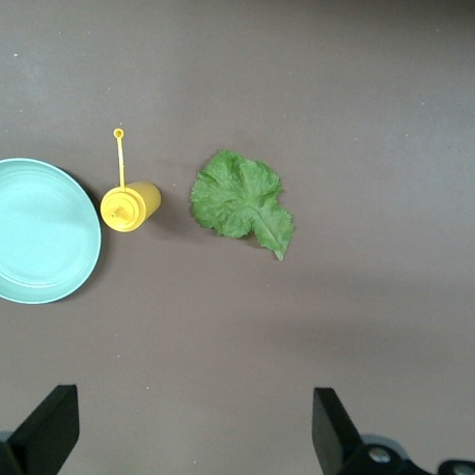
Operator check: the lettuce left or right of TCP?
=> right
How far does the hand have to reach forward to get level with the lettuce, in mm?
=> 381 mm
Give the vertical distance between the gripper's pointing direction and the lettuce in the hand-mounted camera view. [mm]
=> 84 mm up
